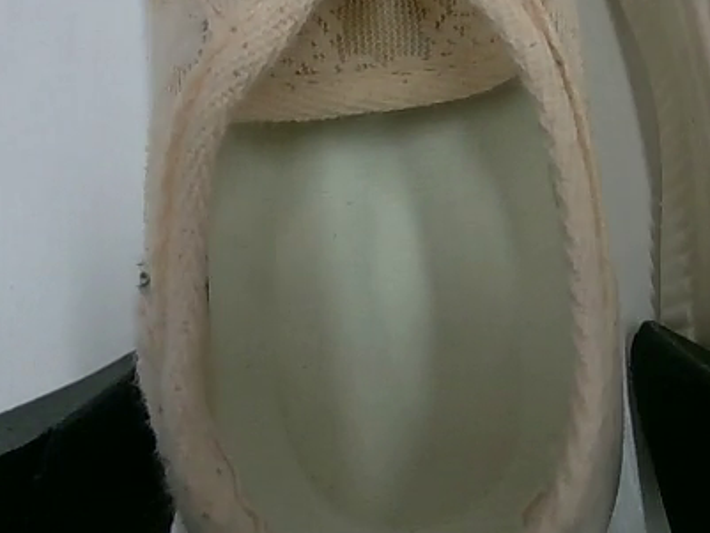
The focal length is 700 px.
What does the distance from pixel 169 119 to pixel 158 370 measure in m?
0.034

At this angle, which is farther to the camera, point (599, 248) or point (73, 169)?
point (73, 169)

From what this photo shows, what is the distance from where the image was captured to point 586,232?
0.093 meters

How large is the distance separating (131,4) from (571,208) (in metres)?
0.139

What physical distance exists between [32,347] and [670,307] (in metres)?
0.140

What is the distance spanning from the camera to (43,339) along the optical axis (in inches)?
6.52

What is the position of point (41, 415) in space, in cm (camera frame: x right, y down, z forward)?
(-4.4, 2.1, 10.4)

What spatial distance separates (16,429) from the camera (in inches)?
3.89

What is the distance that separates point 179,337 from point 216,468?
0.017 m

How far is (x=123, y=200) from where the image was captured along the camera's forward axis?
0.171 meters

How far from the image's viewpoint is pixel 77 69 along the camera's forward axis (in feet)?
0.597

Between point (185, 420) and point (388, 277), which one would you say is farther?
point (388, 277)

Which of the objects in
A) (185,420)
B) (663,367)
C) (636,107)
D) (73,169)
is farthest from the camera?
(73,169)

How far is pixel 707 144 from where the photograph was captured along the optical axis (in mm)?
116

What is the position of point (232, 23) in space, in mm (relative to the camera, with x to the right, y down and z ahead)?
(-17, -34, 98)

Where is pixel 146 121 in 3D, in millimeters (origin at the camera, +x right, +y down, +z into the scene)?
(-50, -35, 175)

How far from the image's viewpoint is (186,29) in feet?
0.338

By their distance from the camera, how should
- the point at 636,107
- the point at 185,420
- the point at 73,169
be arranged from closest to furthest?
the point at 185,420 → the point at 636,107 → the point at 73,169

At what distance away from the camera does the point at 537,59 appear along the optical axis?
0.304 ft

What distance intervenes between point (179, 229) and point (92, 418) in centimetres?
3.3

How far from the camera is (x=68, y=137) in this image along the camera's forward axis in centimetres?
17.8

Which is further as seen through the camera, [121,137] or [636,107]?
[121,137]

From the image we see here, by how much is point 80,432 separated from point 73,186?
88 mm
